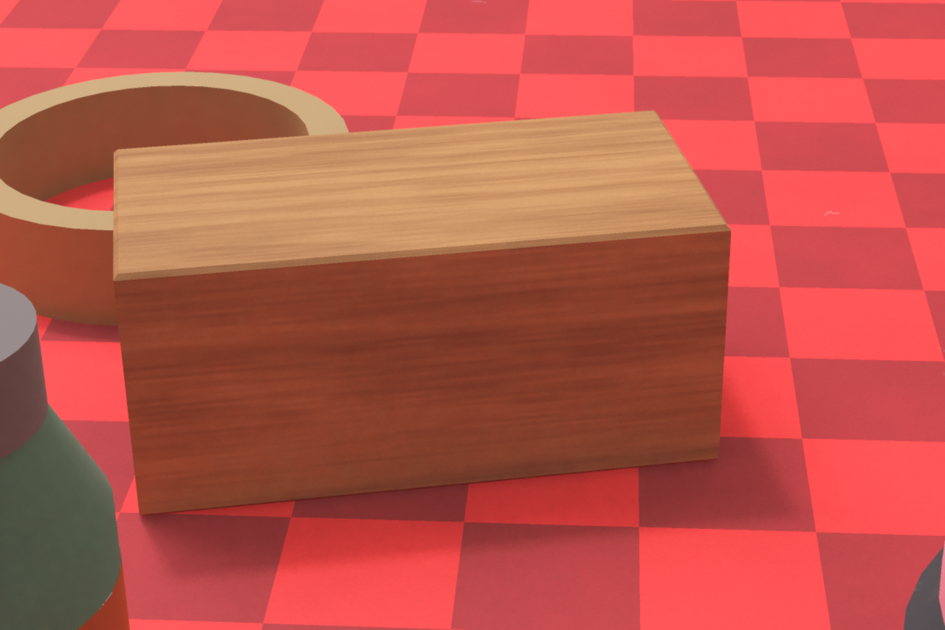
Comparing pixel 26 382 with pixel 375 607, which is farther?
pixel 375 607

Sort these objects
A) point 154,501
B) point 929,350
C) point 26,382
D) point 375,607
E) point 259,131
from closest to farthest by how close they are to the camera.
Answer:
point 26,382 → point 375,607 → point 154,501 → point 929,350 → point 259,131

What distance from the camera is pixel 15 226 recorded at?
0.44m

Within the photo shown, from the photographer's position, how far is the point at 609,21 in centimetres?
61.7

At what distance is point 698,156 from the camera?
52.5 cm

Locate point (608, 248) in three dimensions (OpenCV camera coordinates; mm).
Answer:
(25, -12, 365)

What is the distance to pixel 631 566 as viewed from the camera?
1.185ft

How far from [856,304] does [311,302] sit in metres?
0.15

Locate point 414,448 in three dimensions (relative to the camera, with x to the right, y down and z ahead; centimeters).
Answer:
(-1.1, 2.6, 37.9)

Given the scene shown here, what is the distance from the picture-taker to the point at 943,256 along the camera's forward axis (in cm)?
47.1

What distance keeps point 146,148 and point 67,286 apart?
5.5cm

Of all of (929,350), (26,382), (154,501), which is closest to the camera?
(26,382)

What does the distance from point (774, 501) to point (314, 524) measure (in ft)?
0.29

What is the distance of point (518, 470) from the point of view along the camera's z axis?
38.5 cm

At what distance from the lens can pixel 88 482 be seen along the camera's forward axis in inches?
10.24

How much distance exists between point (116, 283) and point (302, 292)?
33mm

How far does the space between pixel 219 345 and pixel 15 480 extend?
0.380 feet

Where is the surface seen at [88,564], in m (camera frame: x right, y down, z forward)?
(-0.050, 0.032, 0.255)

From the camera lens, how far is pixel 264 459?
37.5 cm

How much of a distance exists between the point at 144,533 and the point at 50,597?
12.3 cm

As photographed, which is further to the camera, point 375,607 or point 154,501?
point 154,501

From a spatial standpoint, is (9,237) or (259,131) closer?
(9,237)

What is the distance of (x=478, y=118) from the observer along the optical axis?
54.9 centimetres
